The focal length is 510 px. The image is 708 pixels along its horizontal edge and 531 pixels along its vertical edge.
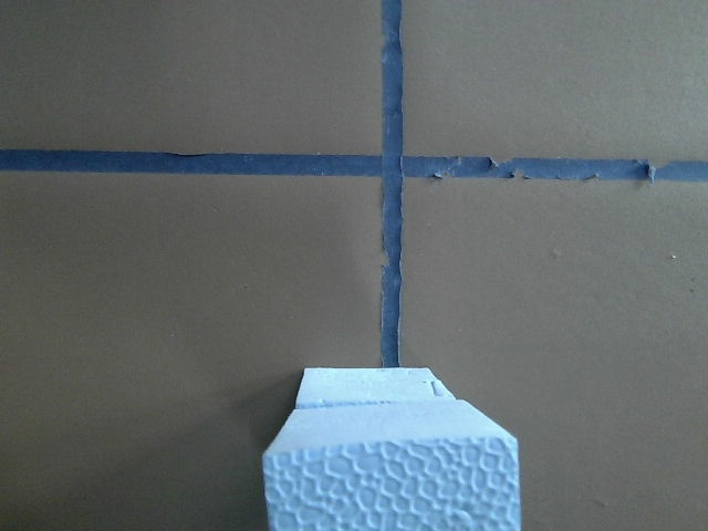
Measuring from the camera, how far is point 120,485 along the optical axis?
24.1 centimetres

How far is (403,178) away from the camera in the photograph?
24.5 centimetres

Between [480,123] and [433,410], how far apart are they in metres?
0.146

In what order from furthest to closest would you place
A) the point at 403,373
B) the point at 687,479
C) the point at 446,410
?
the point at 687,479, the point at 403,373, the point at 446,410

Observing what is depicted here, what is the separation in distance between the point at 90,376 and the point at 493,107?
0.750ft

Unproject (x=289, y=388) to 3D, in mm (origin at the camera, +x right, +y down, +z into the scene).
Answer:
(-31, 57, 245)

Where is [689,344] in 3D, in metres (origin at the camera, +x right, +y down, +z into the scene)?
(0.167, 0.038, 0.256)

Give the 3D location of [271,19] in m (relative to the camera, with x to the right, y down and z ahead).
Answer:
(-0.039, -0.116, 0.240)

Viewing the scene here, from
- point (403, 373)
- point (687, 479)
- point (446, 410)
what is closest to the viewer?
point (446, 410)

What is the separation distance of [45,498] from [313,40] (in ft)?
0.815

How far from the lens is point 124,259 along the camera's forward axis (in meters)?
0.239

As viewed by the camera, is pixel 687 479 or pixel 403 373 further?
pixel 687 479

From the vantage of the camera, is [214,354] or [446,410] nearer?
[446,410]

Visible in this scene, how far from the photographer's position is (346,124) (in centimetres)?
24.3

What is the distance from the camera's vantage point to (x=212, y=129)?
0.239 meters

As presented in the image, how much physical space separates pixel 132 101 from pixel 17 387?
5.63 inches

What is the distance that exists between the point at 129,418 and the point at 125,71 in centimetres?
16.1

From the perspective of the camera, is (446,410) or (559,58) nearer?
(446,410)

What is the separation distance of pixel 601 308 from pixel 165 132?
22.5 centimetres

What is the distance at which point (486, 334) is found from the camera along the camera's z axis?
24.9 centimetres

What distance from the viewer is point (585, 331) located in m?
0.252

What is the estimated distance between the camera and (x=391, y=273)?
0.246 m

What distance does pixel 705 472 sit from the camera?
0.258m
